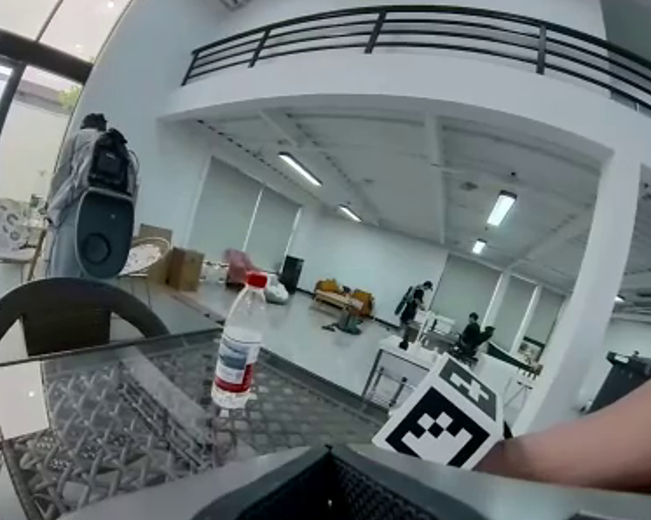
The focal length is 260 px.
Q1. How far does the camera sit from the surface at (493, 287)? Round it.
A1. The photo places the surface at (493, 287) at a depth of 540 cm.

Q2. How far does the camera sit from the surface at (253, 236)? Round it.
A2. The photo places the surface at (253, 236) at a depth of 596 cm.

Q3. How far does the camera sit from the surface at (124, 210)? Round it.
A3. The photo places the surface at (124, 210) at a depth of 119 cm.

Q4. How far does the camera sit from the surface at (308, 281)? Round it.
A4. The photo places the surface at (308, 281) at a depth of 679 cm.

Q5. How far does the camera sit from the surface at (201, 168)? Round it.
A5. The photo places the surface at (201, 168) at a depth of 441 cm.

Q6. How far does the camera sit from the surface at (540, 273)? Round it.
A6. The photo places the surface at (540, 273) at a depth of 484 cm.

